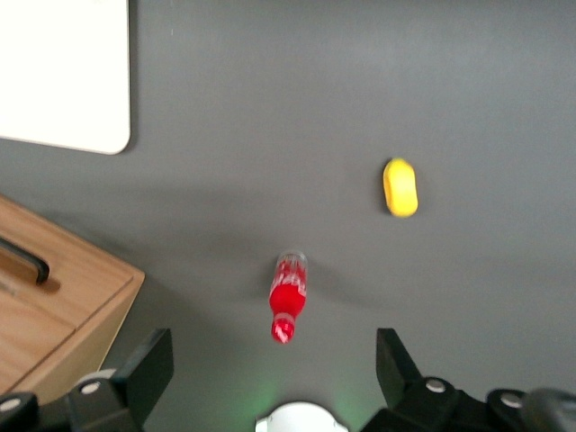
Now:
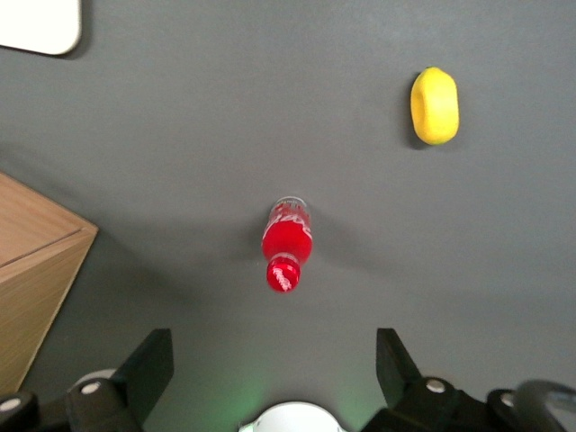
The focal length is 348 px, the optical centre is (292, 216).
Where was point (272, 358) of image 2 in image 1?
[280, 369]
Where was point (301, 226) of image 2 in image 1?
[296, 287]
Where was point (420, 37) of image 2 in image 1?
[390, 133]
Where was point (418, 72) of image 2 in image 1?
[388, 160]
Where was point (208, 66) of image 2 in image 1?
[226, 157]
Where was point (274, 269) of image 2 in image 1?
[276, 327]
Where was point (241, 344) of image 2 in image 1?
[256, 358]
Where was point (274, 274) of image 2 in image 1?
[276, 332]
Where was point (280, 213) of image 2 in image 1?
[282, 272]
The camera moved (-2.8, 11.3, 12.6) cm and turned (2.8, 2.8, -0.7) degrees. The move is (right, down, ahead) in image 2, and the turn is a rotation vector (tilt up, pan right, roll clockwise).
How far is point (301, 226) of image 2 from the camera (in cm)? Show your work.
Same point in image 1: (296, 287)
Lens distortion: small
Without the rotation = (296, 287) rotated by (-2.8, -2.8, 0.7) degrees = (278, 305)
Disparity in y = 305 - 226 = 79 px
Pixels from centre = 305 - 216 = 89 px
Depth = (focal length · move down - pixels from centre · move ahead) / disparity = (348 · 11.3 - 89 · 12.6) / 79 = (3932.4 - 1121.4) / 79 = 2811 / 79 = 35.6 cm
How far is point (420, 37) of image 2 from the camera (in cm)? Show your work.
Same point in image 1: (390, 133)
Lens distortion: small
Without the rotation = (390, 133) rotated by (-2.8, -2.8, 0.7) degrees = (372, 153)
Disparity in y = 153 - 37 = 116 px
Pixels from centre = 153 - 216 = -63 px
Depth = (focal length · move down - pixels from centre · move ahead) / disparity = (348 · 11.3 - (-63) · 12.6) / 116 = (3932.4 - (-793.8)) / 116 = 4726.2 / 116 = 40.7 cm
